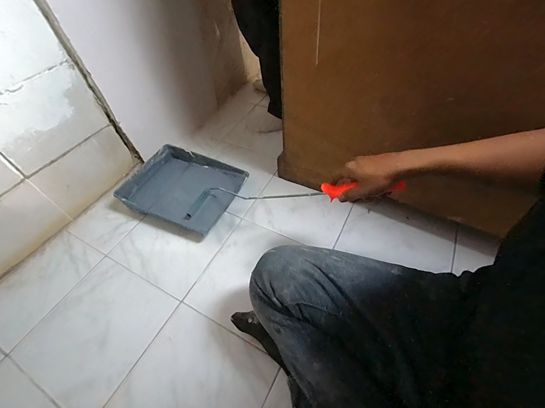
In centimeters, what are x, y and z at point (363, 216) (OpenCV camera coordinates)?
(29.2, 3.8, 86.8)

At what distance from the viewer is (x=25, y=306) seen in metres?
0.75

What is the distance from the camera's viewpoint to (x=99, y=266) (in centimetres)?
81.0

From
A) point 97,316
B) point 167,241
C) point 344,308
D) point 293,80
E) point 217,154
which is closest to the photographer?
point 344,308

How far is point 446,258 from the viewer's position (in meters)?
0.74

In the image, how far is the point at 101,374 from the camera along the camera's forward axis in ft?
2.10

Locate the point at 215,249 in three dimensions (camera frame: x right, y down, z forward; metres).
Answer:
(-0.171, 0.135, 0.815)

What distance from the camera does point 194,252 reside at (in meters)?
0.82

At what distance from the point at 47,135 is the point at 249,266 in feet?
2.26

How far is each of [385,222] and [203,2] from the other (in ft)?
3.91

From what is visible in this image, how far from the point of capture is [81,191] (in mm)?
911

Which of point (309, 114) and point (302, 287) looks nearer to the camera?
point (302, 287)

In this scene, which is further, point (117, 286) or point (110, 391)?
point (117, 286)

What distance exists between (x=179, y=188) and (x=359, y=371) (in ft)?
2.47

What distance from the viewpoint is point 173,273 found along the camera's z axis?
0.79 m

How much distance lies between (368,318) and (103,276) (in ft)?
2.42

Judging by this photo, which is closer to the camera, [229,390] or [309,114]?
[229,390]

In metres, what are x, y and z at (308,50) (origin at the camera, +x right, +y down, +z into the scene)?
(0.078, -0.339, 0.584)

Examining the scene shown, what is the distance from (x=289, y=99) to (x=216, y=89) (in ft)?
2.29

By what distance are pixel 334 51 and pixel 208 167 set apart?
611 mm

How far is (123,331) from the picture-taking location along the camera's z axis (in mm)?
701

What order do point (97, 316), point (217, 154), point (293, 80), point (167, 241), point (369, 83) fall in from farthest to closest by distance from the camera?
point (217, 154)
point (167, 241)
point (97, 316)
point (293, 80)
point (369, 83)

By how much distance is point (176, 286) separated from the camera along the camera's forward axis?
75.9 cm
